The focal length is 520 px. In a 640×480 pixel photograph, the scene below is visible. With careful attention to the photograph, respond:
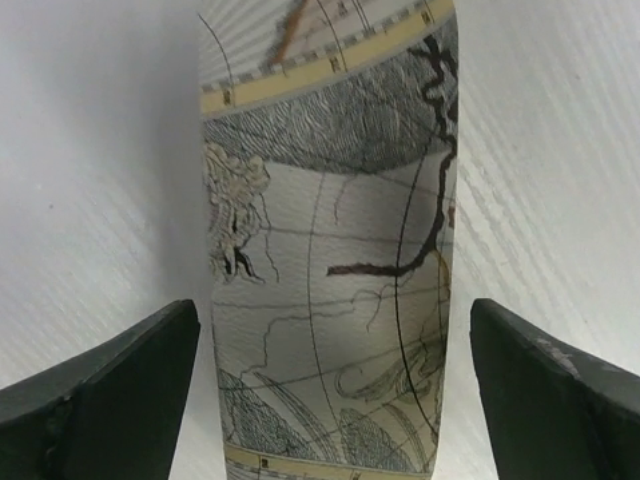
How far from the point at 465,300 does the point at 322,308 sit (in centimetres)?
6.0

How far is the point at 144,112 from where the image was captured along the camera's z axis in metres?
0.143

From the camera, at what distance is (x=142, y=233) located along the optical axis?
15.0cm

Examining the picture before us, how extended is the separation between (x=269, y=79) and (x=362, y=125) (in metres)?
0.022

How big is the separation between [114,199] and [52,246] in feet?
0.074

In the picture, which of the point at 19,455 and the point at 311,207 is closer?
the point at 19,455

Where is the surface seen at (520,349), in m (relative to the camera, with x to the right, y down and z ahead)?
(0.041, 0.022, 0.104)

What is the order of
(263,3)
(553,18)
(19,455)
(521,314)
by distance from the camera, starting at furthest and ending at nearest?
(521,314) → (553,18) → (263,3) → (19,455)

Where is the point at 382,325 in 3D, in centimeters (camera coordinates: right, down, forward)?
(1.5, 2.0, 12.4)

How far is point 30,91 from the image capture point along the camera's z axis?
0.459 feet

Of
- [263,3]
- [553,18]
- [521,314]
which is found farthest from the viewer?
[521,314]

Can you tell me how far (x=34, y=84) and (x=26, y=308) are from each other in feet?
0.208

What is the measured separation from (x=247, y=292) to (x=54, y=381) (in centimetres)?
4.4

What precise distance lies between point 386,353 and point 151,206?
77 millimetres

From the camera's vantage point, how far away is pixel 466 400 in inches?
6.66

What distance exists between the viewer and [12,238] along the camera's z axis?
0.488ft

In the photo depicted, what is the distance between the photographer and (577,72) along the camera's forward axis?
0.478ft

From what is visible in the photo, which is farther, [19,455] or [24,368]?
[24,368]

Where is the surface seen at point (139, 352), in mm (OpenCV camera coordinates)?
(-36, 23, 106)

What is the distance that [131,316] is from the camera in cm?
15.6

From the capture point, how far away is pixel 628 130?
0.150 m

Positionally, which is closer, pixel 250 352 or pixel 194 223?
pixel 250 352

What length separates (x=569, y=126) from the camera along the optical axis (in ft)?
0.490
